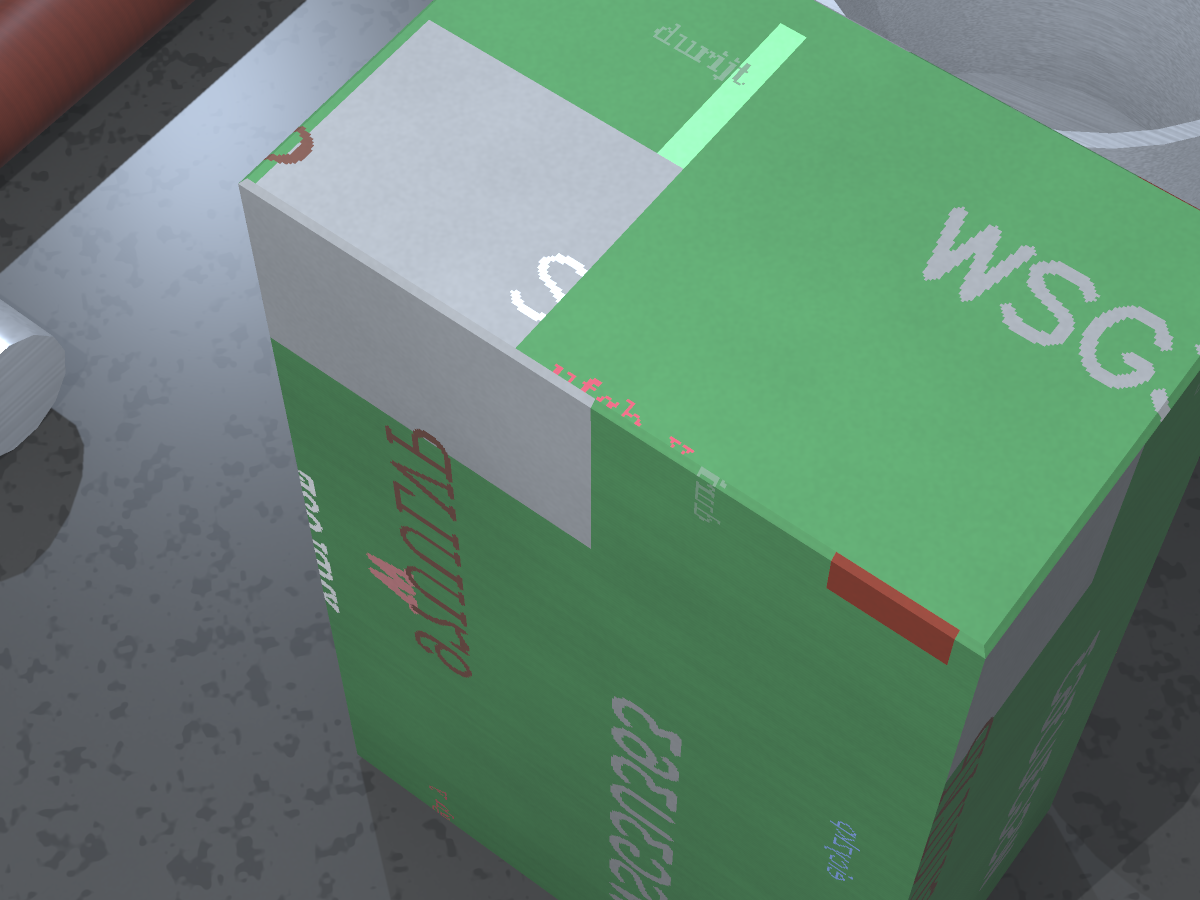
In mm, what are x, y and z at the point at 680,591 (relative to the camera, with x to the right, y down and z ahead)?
(9, 16, 264)

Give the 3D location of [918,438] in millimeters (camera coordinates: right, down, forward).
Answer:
(34, -1, 243)

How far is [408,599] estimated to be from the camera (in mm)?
323

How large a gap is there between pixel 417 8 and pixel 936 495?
0.27m

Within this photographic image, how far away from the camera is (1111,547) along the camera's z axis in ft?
0.88

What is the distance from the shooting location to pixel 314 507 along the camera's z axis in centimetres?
32.1

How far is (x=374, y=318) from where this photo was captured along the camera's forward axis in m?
0.26

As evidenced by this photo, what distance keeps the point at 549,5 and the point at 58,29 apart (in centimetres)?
20.4

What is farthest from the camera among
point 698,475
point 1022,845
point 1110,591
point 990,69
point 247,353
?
point 990,69

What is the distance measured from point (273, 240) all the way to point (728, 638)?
0.229ft

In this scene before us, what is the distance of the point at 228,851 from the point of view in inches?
15.16

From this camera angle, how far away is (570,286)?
0.830ft

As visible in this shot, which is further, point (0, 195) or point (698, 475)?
point (0, 195)

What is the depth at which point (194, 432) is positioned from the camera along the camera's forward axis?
42.9 centimetres

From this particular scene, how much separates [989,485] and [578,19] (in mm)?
77

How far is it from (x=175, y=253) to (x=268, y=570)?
0.244 feet

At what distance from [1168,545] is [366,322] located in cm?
20.1

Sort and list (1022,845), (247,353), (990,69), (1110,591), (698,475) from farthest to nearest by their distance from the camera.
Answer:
(990,69)
(247,353)
(1022,845)
(1110,591)
(698,475)

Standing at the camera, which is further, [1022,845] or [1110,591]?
[1022,845]

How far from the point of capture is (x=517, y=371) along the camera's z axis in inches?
9.85

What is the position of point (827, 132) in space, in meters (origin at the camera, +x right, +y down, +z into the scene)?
(0.026, -0.036, 0.264)

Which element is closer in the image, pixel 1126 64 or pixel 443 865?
pixel 443 865

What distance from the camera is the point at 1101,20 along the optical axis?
449 mm
